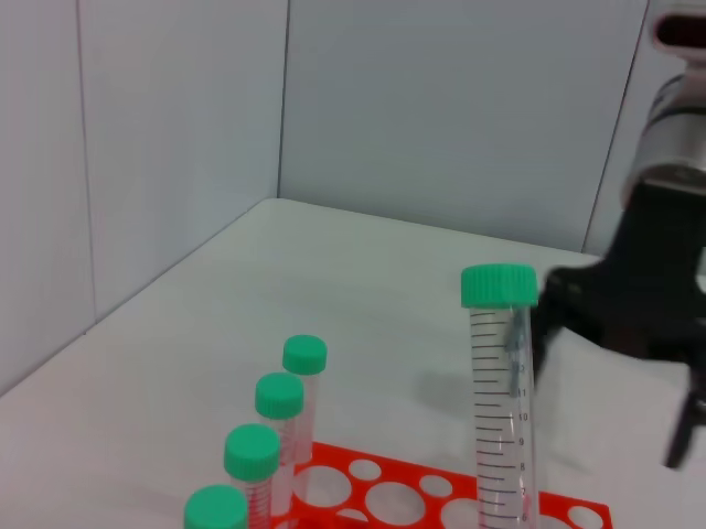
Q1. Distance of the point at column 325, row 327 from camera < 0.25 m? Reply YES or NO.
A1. NO

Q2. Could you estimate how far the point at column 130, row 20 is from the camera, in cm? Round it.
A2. 48 cm

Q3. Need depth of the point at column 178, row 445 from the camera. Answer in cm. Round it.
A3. 42 cm

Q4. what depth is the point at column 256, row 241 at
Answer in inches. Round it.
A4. 28 in

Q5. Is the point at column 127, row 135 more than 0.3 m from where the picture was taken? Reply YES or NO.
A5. YES

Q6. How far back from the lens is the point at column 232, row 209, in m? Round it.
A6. 0.73 m

